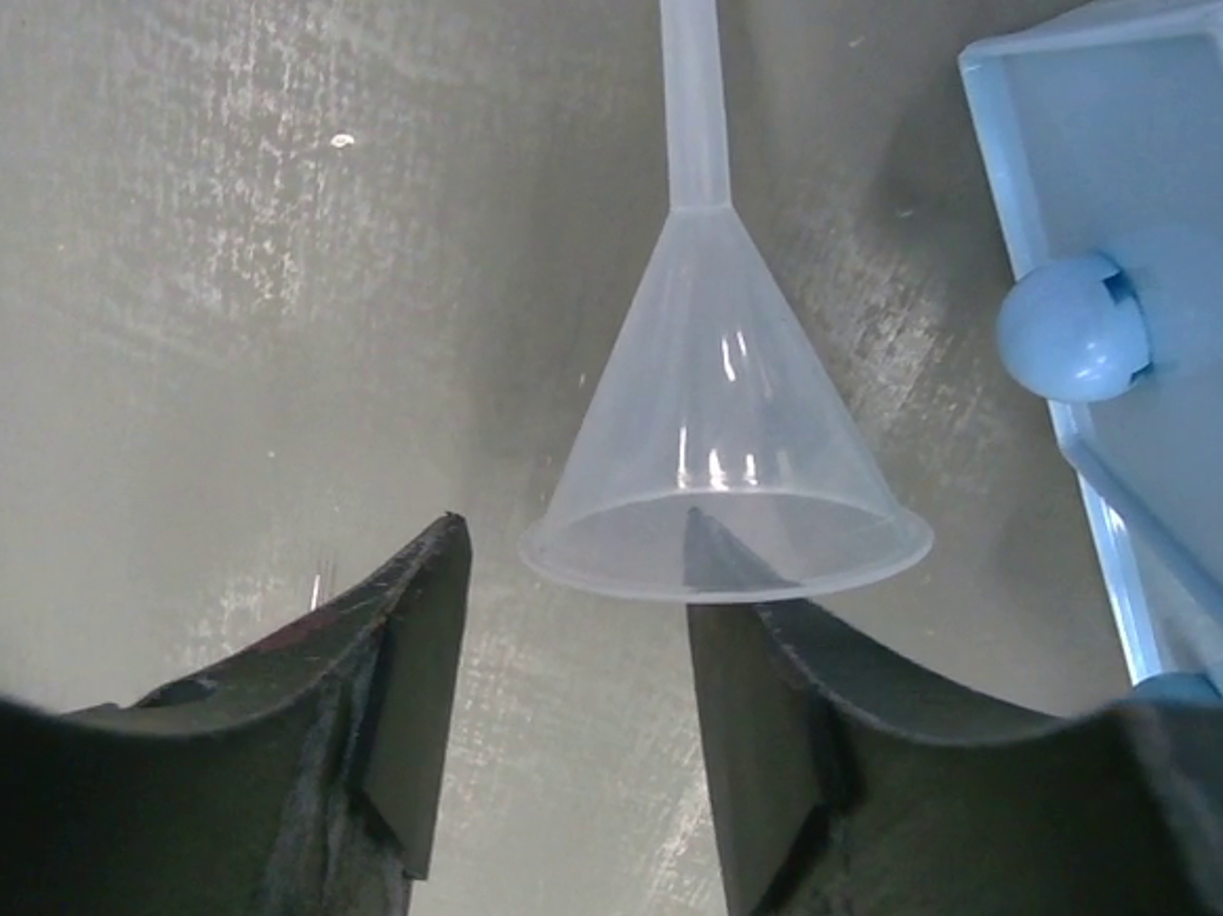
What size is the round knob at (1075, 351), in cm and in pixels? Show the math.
Actual size ~ 1.8 cm
Edges: (1055, 261), (1086, 401)
Apparent size = sqrt((1086 - 1055)**2 + (401 - 261)**2) = 143 px
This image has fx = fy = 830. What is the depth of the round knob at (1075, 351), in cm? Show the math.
Depth = focal length * actual size / apparent size = 830 * 1.8 / 143 = 10.4 cm
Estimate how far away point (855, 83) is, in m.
0.131
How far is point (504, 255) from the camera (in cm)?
15.0
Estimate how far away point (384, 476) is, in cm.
17.2
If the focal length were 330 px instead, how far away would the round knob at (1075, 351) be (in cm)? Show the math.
Depth = focal length * actual size / apparent size = 330 * 1.8 / 143 = 4.2 cm
